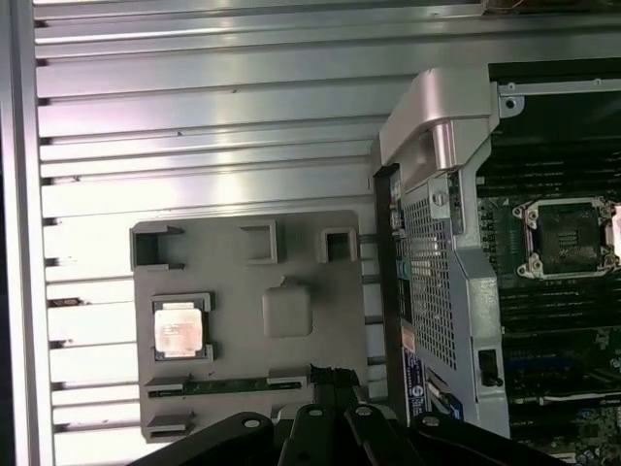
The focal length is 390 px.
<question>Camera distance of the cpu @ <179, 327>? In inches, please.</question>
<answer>13.8</answer>
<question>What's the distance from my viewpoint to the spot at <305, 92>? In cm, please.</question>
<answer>38.3</answer>
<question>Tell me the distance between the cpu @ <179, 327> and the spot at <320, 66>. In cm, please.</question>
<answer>28.7</answer>
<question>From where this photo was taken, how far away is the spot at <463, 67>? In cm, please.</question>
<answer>21.3</answer>
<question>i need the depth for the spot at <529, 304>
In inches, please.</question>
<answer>14.2</answer>
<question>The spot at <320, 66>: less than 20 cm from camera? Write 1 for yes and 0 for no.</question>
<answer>0</answer>
